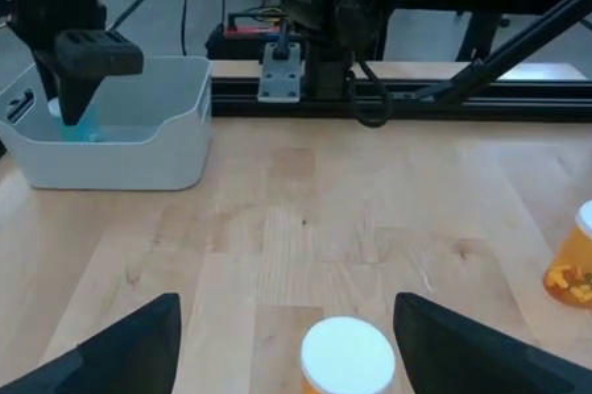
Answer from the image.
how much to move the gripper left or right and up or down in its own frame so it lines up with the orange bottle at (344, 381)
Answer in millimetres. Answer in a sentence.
Aligning the claw with the orange bottle at (344, 381) in the end effector's frame takes 32 mm right and 73 mm down.
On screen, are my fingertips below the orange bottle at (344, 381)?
No.
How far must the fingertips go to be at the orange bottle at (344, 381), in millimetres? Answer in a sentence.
Distance from the claw tips to the orange bottle at (344, 381) is estimated at 103 mm.
